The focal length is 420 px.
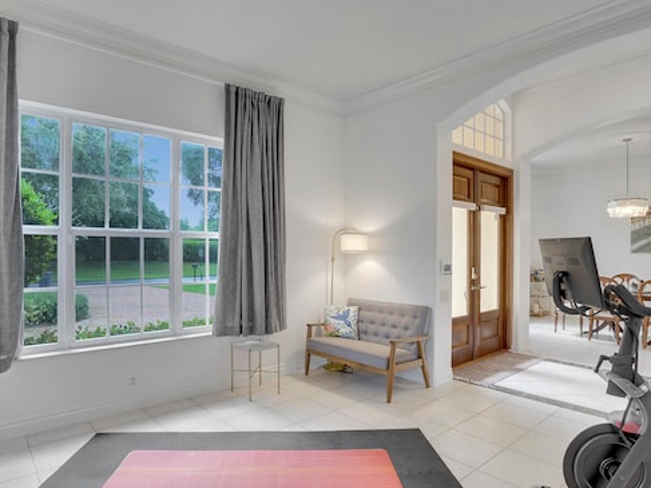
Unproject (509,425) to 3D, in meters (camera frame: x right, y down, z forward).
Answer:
(1.47, 1.46, 3.35)

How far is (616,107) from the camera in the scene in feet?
14.7

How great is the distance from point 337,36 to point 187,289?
2648 millimetres

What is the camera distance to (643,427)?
199 cm

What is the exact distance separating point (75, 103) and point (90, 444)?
8.45ft

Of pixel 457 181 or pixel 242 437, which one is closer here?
pixel 242 437

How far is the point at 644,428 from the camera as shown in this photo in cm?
198

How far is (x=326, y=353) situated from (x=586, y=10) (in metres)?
3.65

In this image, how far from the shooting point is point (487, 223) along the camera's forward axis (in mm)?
5518

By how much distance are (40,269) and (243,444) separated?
6.86 ft

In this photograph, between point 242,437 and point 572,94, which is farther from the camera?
point 572,94

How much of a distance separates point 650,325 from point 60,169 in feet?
25.6

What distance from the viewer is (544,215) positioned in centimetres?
901

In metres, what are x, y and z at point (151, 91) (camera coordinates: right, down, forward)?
(-1.54, -1.35, 3.69)

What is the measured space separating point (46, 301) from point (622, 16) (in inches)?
192

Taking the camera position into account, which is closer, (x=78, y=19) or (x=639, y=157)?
(x=78, y=19)

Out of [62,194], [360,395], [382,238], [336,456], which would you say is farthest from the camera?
[382,238]

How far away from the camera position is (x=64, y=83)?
3.23m

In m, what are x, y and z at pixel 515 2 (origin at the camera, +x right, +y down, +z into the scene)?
(1.36, -1.73, 3.08)

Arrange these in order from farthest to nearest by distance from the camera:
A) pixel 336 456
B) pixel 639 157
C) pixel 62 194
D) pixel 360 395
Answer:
pixel 639 157, pixel 360 395, pixel 62 194, pixel 336 456

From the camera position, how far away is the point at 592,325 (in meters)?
6.81

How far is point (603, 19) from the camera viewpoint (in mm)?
3222

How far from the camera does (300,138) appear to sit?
4.75 meters
